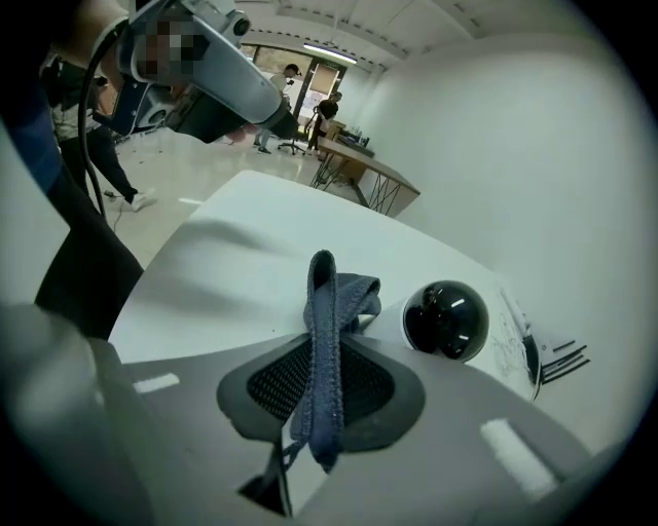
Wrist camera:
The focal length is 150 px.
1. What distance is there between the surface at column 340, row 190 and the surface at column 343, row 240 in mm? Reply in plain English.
Looks like 2470 millimetres.
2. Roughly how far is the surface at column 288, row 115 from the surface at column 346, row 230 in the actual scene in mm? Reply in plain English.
The distance is about 215 millimetres.
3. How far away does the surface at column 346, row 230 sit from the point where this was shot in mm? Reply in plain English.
I'd say 299 millimetres.
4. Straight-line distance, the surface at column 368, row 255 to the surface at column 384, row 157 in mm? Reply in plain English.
Roughly 2290 millimetres in a straight line.
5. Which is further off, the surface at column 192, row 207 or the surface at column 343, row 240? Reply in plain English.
The surface at column 192, row 207 is the more distant one.
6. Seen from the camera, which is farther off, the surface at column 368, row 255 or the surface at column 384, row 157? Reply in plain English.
The farther one is the surface at column 384, row 157.
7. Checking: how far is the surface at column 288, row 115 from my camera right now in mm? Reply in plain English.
115 millimetres from the camera.
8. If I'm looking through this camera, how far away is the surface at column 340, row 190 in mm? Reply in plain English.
The surface at column 340, row 190 sits about 2477 millimetres away.
